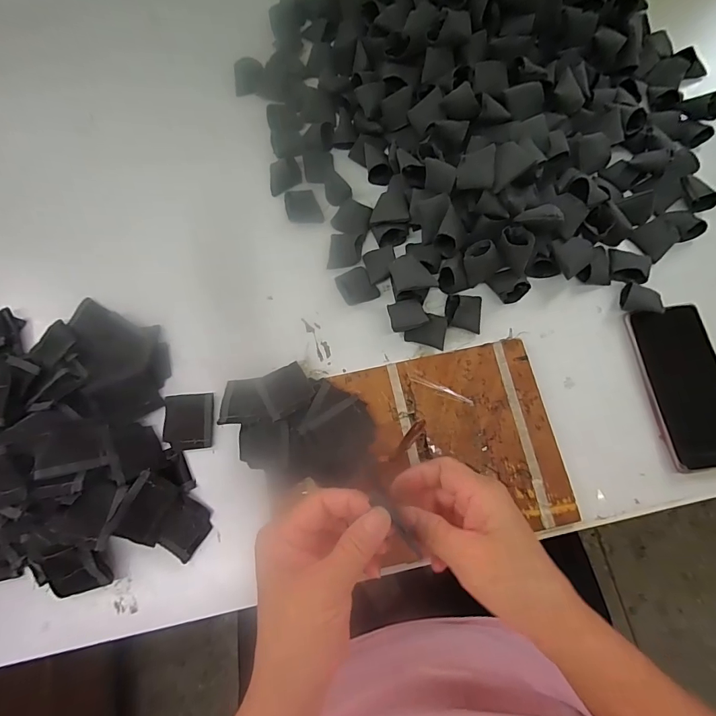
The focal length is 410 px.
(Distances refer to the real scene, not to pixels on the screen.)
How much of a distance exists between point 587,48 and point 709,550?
4.005 feet

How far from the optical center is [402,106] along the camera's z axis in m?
0.46

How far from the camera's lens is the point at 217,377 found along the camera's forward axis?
16.23 inches

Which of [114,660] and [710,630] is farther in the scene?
[710,630]

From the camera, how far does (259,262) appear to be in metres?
0.46

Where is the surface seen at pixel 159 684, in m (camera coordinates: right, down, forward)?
(-0.487, 0.798, 0.994)

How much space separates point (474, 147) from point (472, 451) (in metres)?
0.31

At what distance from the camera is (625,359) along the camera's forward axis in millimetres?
419

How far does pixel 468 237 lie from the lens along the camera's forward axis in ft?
1.38

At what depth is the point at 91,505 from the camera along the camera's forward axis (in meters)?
0.34

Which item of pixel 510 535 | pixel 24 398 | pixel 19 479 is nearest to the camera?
pixel 510 535

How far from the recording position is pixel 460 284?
0.43m

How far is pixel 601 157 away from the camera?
449 millimetres

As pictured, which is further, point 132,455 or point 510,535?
point 132,455

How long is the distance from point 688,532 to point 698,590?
0.14 metres

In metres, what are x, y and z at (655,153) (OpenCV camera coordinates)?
(0.322, -0.222, 0.440)

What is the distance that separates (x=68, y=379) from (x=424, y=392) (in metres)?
0.35

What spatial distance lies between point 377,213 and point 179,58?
36.0 centimetres

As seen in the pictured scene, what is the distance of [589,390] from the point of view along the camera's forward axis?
409 mm

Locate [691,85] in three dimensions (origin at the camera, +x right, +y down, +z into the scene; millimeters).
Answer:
(436, -356, 531)

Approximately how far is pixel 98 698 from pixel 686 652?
1.36 meters

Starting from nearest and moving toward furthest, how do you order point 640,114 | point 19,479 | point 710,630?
point 19,479 < point 640,114 < point 710,630
